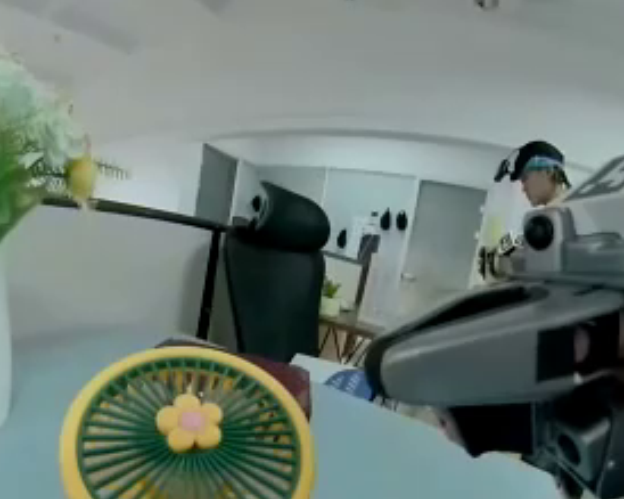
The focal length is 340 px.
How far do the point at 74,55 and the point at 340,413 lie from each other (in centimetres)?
506.8

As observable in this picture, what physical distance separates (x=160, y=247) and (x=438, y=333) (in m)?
0.72

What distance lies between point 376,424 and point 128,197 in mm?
4693

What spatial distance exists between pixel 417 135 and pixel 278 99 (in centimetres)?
134.9

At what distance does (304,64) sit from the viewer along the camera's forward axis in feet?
11.54

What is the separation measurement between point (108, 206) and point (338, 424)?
1.864ft

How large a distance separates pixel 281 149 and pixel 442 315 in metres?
5.04

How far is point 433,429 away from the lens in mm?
498

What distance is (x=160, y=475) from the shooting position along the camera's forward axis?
0.262 ft

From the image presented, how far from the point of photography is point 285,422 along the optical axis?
0.11 m

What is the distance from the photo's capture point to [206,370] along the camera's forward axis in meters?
0.12

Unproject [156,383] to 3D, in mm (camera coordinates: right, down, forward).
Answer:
(-53, 46, 104)

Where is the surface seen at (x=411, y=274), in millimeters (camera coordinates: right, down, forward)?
(1252, 283, 4613)

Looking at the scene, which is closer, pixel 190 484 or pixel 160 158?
pixel 190 484

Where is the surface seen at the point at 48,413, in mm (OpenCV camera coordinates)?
(-266, 158, 252)

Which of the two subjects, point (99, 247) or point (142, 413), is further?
point (99, 247)

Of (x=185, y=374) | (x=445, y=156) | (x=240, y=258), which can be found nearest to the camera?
(x=185, y=374)

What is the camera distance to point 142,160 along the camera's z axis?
4338mm

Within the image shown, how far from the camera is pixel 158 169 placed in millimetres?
4366

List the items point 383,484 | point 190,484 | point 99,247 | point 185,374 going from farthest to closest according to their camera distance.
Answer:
1. point 99,247
2. point 383,484
3. point 185,374
4. point 190,484

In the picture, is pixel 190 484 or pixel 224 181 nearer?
pixel 190 484

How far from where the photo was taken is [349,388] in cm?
91.2

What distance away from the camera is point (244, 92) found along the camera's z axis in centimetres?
370.3
